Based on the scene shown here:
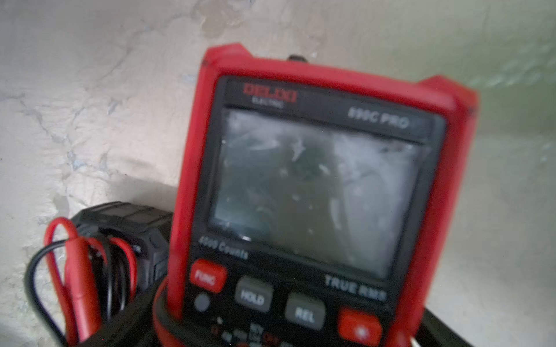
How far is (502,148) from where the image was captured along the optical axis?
9.2 centimetres

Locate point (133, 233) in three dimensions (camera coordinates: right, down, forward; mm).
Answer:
(-70, 28, 97)

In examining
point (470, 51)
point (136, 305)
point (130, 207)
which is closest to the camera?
point (136, 305)

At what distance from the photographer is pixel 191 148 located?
0.063m

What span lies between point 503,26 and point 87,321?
0.224m

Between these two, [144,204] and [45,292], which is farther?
[45,292]

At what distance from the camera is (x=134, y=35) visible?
12.6 centimetres

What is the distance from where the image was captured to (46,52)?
0.457 ft

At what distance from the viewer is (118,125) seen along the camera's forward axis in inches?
5.14

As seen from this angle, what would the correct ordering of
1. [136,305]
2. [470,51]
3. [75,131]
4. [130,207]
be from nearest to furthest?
[136,305]
[470,51]
[130,207]
[75,131]

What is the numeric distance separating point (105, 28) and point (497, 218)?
24.9cm

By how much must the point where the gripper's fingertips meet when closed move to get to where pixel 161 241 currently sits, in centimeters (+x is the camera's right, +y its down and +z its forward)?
(-5.7, -1.8, 0.1)

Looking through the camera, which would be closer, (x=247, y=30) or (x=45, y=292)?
(x=247, y=30)

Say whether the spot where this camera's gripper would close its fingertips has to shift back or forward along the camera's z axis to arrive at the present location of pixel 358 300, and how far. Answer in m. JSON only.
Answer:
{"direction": "back", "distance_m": 0.039}

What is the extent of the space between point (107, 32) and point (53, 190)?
113 millimetres

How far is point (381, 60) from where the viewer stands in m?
0.101

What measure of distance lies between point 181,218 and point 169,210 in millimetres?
73

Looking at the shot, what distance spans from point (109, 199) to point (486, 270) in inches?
8.81

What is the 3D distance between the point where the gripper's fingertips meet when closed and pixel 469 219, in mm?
100

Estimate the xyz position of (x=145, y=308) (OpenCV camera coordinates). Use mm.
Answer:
(-47, 46, 70)

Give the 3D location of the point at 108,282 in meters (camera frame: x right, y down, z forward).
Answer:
(-0.077, 0.048, 0.090)

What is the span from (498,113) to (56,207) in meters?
0.278

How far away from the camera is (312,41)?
0.107 meters

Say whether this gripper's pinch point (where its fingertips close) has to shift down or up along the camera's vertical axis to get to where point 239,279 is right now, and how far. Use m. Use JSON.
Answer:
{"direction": "up", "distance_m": 0.020}

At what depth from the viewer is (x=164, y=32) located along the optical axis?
123 mm

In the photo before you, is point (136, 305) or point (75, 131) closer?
point (136, 305)

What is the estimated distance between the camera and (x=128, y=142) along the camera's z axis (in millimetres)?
130
